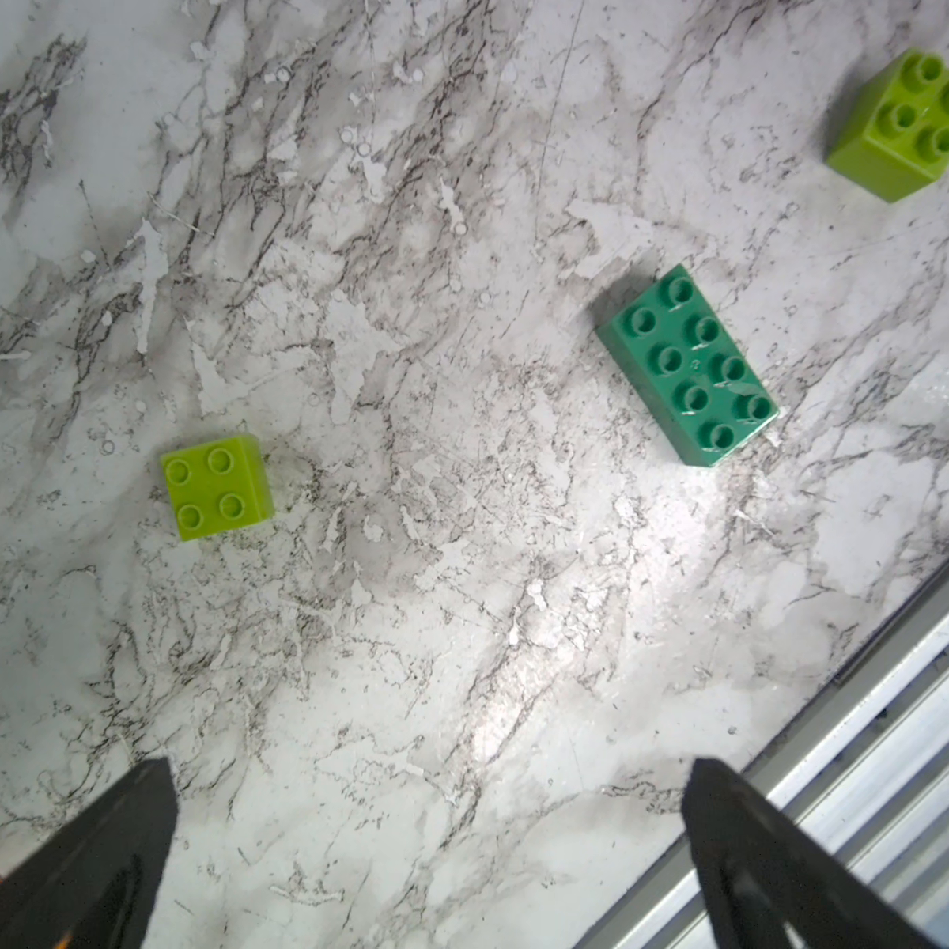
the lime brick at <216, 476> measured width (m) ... 0.03
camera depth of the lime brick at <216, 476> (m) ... 0.19
